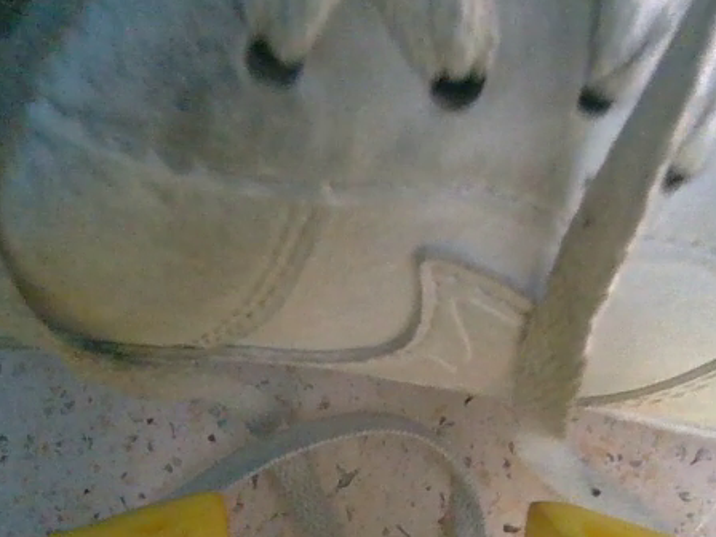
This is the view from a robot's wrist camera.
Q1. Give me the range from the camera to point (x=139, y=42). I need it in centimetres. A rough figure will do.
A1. Roughly 5 centimetres.

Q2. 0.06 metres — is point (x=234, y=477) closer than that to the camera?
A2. No.

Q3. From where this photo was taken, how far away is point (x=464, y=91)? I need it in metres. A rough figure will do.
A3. Roughly 0.05 metres.

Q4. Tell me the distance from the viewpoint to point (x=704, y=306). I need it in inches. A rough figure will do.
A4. Roughly 3 inches.

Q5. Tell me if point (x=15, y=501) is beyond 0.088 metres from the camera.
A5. Yes.

